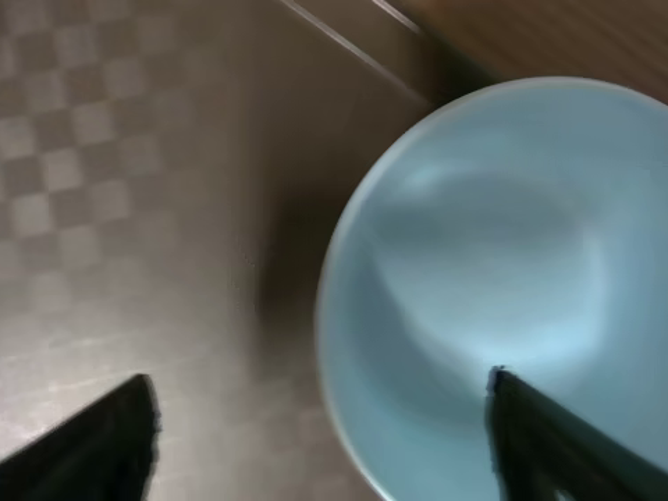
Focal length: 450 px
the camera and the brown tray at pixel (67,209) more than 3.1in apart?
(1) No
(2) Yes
2
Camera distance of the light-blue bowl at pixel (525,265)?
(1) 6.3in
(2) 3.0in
1
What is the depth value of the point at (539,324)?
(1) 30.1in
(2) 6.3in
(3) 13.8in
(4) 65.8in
2
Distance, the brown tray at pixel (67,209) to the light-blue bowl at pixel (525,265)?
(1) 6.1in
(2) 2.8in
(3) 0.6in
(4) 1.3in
1
